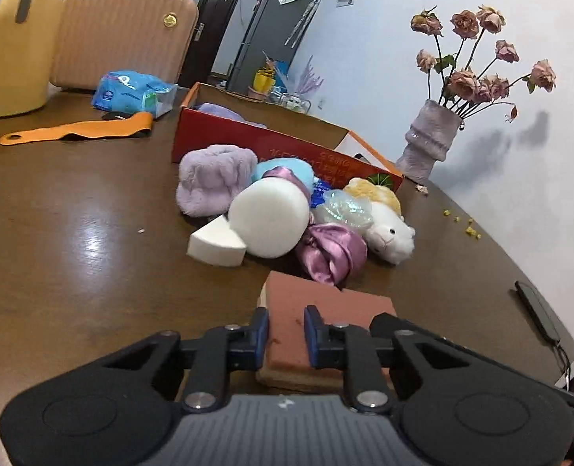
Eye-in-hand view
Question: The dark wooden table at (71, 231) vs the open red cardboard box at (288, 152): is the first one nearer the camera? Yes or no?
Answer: Yes.

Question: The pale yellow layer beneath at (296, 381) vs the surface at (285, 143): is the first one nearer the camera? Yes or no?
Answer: Yes.

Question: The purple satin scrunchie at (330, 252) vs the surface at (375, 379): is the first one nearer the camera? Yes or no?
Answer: No.

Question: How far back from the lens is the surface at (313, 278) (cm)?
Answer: 23.0

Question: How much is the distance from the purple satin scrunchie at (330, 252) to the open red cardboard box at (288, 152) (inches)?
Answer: 6.6

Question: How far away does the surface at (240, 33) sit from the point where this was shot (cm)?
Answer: 367.6

